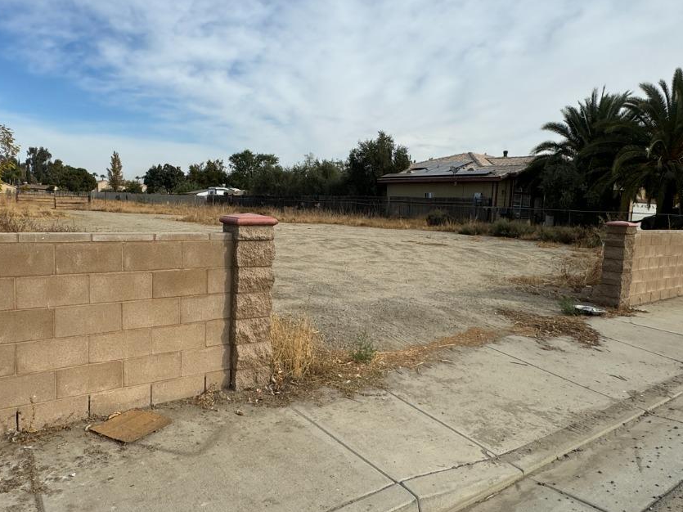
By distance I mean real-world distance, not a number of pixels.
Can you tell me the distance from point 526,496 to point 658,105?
25.8 metres

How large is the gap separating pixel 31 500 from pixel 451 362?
4.11m

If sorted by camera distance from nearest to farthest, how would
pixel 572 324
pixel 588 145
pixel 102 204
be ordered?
pixel 572 324 < pixel 588 145 < pixel 102 204

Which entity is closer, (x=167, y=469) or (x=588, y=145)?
(x=167, y=469)

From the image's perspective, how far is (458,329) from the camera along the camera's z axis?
735 cm

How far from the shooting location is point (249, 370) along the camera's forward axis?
15.3 ft

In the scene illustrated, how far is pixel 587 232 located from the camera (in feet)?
74.5

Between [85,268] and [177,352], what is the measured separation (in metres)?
1.00

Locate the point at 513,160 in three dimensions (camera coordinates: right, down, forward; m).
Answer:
(13.56, -7.63, 44.26)

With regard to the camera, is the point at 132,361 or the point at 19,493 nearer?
the point at 19,493

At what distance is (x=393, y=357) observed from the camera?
5.88m

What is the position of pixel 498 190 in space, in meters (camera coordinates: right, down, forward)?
(10.60, -4.52, 37.85)

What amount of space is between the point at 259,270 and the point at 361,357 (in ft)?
5.23

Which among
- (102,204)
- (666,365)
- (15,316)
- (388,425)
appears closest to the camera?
(15,316)

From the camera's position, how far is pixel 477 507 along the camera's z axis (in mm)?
3416

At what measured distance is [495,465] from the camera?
3.75 m

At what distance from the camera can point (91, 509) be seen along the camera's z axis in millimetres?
2898

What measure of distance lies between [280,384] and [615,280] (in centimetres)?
643

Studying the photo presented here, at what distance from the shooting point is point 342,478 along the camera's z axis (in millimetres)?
3368

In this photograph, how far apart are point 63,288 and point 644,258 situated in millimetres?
8969

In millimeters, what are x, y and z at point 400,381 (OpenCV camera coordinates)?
(541, 1175, 5212)

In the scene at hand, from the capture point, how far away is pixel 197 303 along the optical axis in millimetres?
4359
